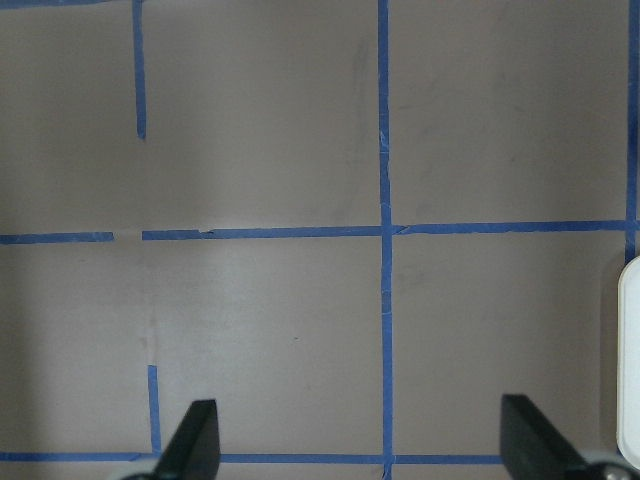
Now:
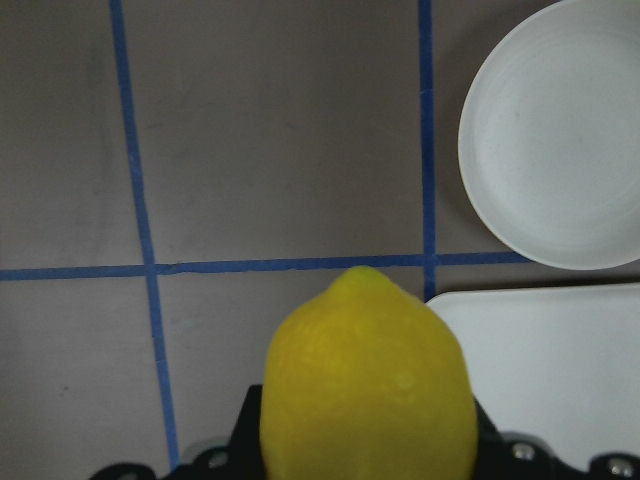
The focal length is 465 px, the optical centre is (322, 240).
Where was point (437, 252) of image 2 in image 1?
[637, 218]
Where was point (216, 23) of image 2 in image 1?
[463, 26]
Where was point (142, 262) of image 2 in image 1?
[380, 223]
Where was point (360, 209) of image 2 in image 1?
[574, 180]
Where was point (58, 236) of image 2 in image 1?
[308, 199]
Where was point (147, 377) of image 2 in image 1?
[372, 328]
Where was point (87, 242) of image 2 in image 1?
[333, 205]
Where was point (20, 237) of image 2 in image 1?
[274, 200]
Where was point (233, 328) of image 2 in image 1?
[455, 284]
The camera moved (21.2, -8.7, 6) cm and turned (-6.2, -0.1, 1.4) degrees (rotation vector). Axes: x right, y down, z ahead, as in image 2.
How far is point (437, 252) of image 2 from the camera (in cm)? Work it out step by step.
Same point in image 1: (637, 218)
Lens distortion: small
With the camera's turn undone = (637, 218) rotated by (6.2, 0.1, -1.4) degrees = (641, 159)
Parallax in x = 641 - 437 = 204 px
Pixels from centre = 641 - 322 = 319 px
Depth = (focal length · move right - pixels from centre · move ahead) / parallax = (465 · 21.2 - 319 · 6) / 204 = (9858 - 1914) / 204 = 7944 / 204 = 38.9 cm
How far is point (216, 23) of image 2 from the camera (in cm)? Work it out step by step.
Same point in image 1: (463, 26)
Lens distortion: small
With the camera's turn undone = (463, 26) rotated by (6.2, 0.1, -1.4) degrees = (466, -42)
Parallax in x = 466 - 216 = 250 px
Pixels from centre = 466 - 322 = 144 px
Depth = (focal length · move right - pixels from centre · move ahead) / parallax = (465 · 21.2 - 144 · 6) / 250 = (9858 - 864) / 250 = 8994 / 250 = 36.0 cm
